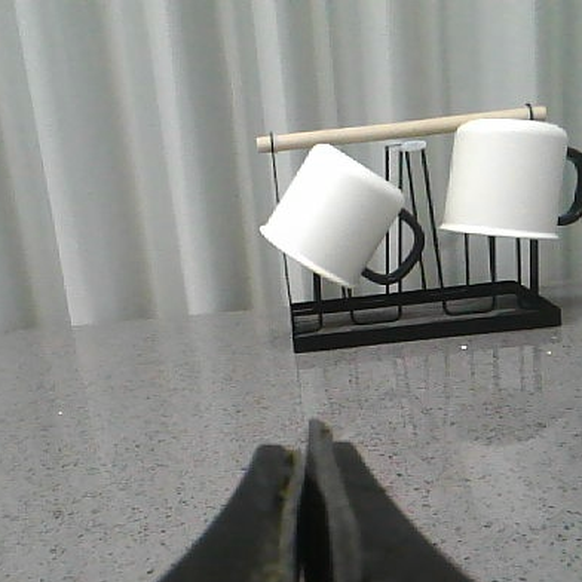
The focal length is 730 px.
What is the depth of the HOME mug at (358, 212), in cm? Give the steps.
True span ≈ 8.7 cm
Opposite edges: (319, 274), (381, 178)
Span in the image = √((381 − 319)² + (274 − 178)²) = 114 px
Depth = focal length × true span / span in the image = 730 × 8.7 / 114 = 55.7 cm
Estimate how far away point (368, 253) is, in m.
0.58
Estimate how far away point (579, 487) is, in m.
0.35
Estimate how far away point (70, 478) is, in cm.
42.0
